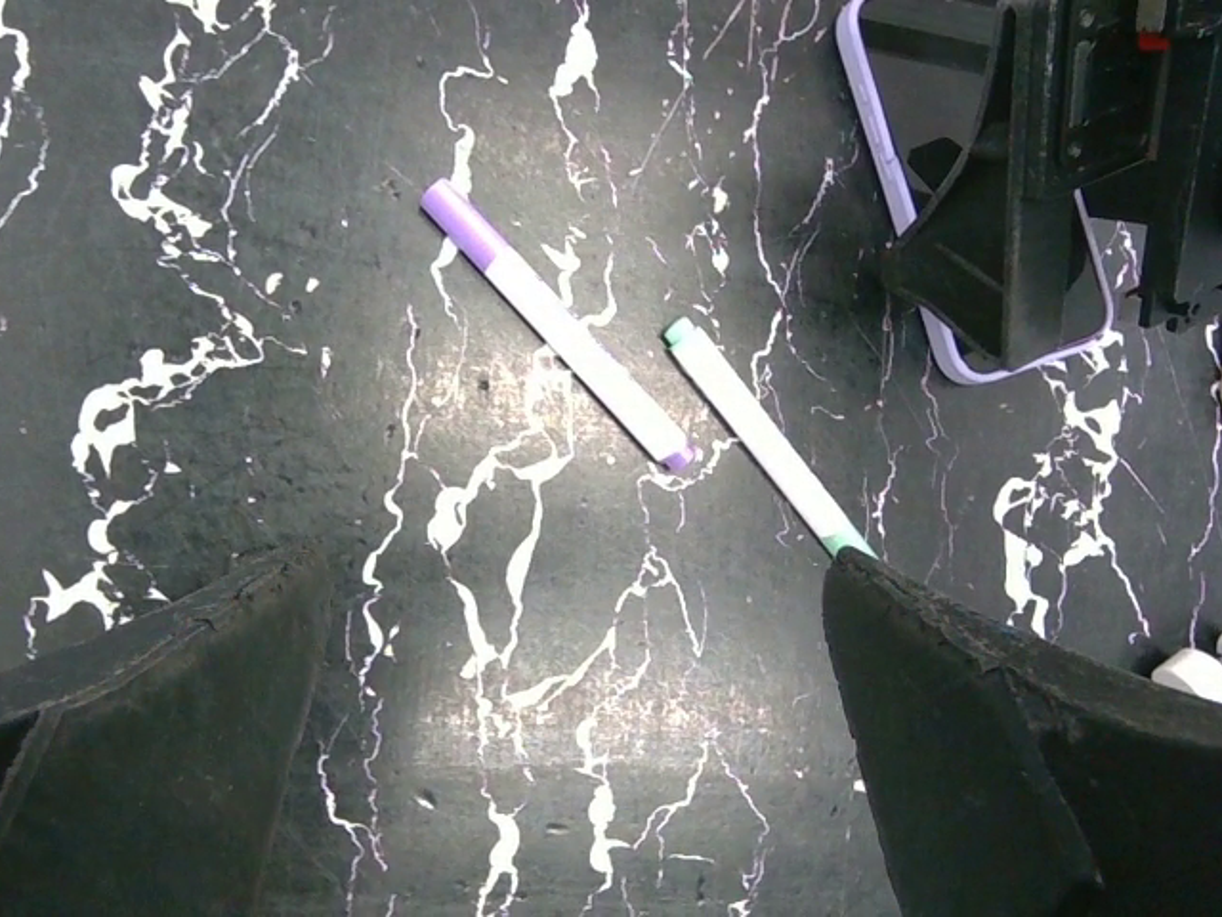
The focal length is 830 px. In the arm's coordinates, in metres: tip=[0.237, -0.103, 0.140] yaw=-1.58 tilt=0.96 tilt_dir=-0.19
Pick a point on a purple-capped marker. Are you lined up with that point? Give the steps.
Purple-capped marker: pixel (447, 205)
Going straight down, the gripper lands at: (483, 542)
Offset right in the image ≈ -0.014 m
Offset up in the image ≈ 0.108 m
Image right, in the arm's axes = (cos(yaw), sin(yaw)) = (cos(-1.58), sin(-1.58)) = (-0.009, -1.000)
Image up, in the arm's axes = (-sin(yaw), cos(yaw)) = (1.000, -0.009)
Move = offset right × image right + offset up × image up = -0.014 × (-0.009, -1.000) + 0.108 × (1.000, -0.009) = (0.108, 0.013) m
Target = tip + move = (0.237, -0.103) + (0.108, 0.013) = (0.345, -0.090) m
Length of the move = √(0.108² + 0.013²) = 0.109 m
Lined up (within 0.02 m)? 0.109 ≥ 0.02, so no
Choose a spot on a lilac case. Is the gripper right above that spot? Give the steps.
Lilac case: pixel (852, 48)
Going straight down, the gripper lands at: (483, 542)
Offset right in the image ≈ 0.130 m
Offset up in the image ≈ 0.179 m
Image right, in the arm's axes = (cos(yaw), sin(yaw)) = (cos(-1.58), sin(-1.58)) = (-0.009, -1.000)
Image up, in the arm's axes = (-sin(yaw), cos(yaw)) = (1.000, -0.009)
Move = offset right × image right + offset up × image up = 0.130 × (-0.009, -1.000) + 0.179 × (1.000, -0.009) = (0.178, -0.132) m
Target = tip + move = (0.237, -0.103) + (0.178, -0.132) = (0.415, -0.235) m
Length of the move = √(0.178² + (-0.132)²) = 0.222 m
Lined up (within 0.02 m)? 0.222 ≥ 0.02, so no
